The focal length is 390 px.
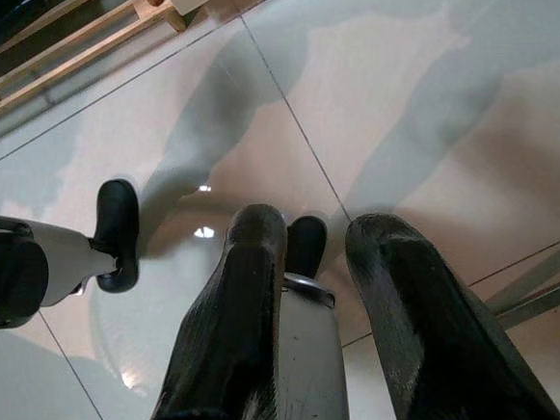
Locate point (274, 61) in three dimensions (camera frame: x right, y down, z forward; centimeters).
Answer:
(-0.9, -23.8, 62.0)

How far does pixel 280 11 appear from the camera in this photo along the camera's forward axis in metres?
0.61

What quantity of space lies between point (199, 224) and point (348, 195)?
0.822 ft

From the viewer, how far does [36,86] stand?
0.66m

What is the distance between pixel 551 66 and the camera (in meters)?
0.57

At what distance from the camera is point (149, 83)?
0.64m

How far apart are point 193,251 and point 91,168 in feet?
0.75

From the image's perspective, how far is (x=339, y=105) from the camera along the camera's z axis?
613mm

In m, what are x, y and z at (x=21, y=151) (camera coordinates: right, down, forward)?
(-0.448, -0.101, 0.683)

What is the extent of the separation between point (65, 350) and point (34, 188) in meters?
0.30

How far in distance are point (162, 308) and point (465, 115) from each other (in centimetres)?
58.5

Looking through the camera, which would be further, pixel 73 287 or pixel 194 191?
pixel 194 191

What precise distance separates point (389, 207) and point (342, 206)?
75 millimetres

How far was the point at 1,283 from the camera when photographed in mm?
350

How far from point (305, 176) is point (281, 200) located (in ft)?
0.18

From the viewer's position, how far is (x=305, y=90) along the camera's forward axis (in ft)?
2.03

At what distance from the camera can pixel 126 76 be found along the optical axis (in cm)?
64.3

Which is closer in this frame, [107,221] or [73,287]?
[73,287]

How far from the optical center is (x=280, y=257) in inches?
3.28

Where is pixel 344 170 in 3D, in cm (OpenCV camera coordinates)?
(10.3, -6.2, 62.1)

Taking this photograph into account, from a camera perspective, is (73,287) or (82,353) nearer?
(73,287)
